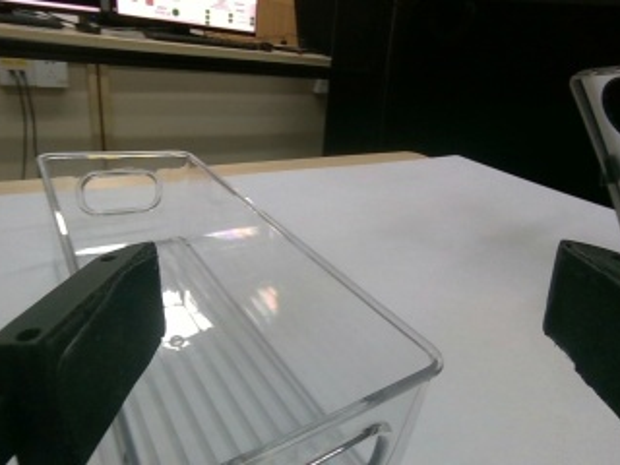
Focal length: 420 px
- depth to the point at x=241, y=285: 27 centimeters
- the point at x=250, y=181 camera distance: 49 centimeters
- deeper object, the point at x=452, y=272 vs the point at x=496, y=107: The point at x=496, y=107
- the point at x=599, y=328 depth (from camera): 7 centimeters
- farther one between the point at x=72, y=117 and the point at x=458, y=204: The point at x=72, y=117
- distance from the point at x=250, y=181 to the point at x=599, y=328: 45 centimeters
